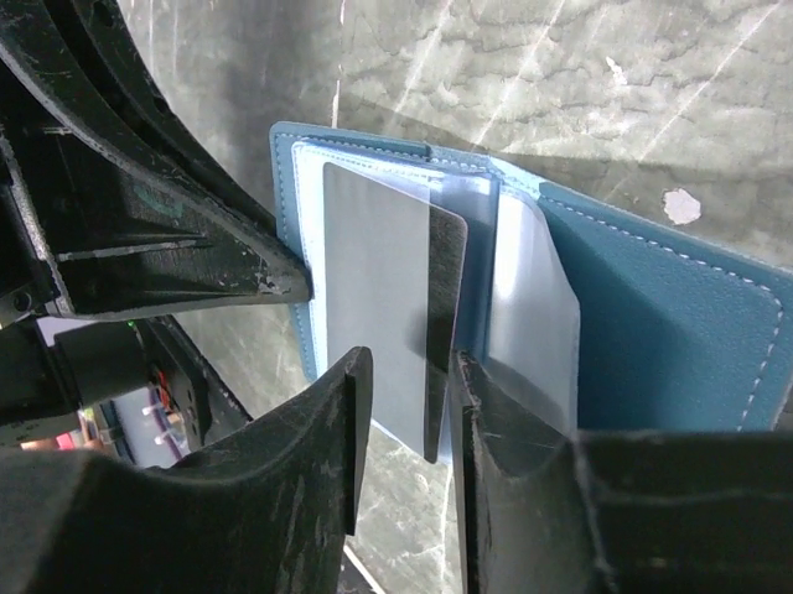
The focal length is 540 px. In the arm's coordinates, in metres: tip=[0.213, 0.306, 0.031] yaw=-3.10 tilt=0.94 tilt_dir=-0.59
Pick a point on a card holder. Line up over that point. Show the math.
Card holder: pixel (700, 316)
Where the gripper would land: (427, 354)
Offset right in the picture ≈ 0.067 m
Offset up in the picture ≈ 0.030 m
Picture right, in the arm's axes = (cos(yaw), sin(yaw)) = (cos(-3.10), sin(-3.10)) = (-0.999, -0.042)
Picture up, in the arm's axes = (-sin(yaw), cos(yaw)) = (0.042, -0.999)
Move = offset right · picture right + offset up · picture up = 0.067 · (-0.999, -0.042) + 0.030 · (0.042, -0.999) = (-0.066, -0.033) m
Target = tip + move = (0.213, 0.306) + (-0.066, -0.033) = (0.147, 0.273) m
Distance to move = √((-0.066)² + (-0.033)²) = 0.074 m
Lined up before moving (within 0.02 m)? 0.074 ≥ 0.02, so no
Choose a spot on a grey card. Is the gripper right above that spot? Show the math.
Grey card: pixel (393, 238)
Where the gripper would land: (427, 354)
Offset right in the picture ≈ -0.011 m
Offset up in the picture ≈ 0.031 m
Picture right, in the arm's axes = (cos(yaw), sin(yaw)) = (cos(-3.10), sin(-3.10)) = (-0.999, -0.042)
Picture up, in the arm's axes = (-sin(yaw), cos(yaw)) = (0.042, -0.999)
Move = offset right · picture right + offset up · picture up = -0.011 · (-0.999, -0.042) + 0.031 · (0.042, -0.999) = (0.012, -0.031) m
Target = tip + move = (0.213, 0.306) + (0.012, -0.031) = (0.225, 0.275) m
Distance to move = √(0.012² + (-0.031)²) = 0.033 m
Lined up (within 0.02 m)? 0.033 ≥ 0.02, so no
